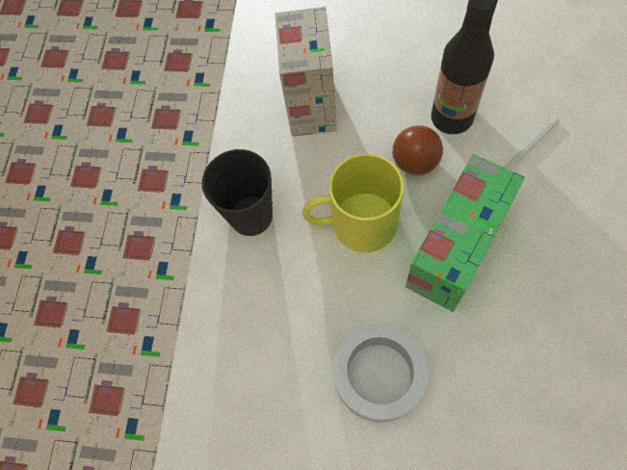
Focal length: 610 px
Looking through the camera, the bottle at (465, 66) is about 73 cm away.
Looking through the camera, pixel (503, 215) is about 71 cm away.
Looking through the camera, the box at (462, 232) is about 71 cm away.
Looking through the camera, the ball at (417, 150) is about 79 cm away.
Looking through the camera, pixel (58, 146) is about 189 cm away.
Looking through the camera, pixel (440, 238) is about 71 cm away.
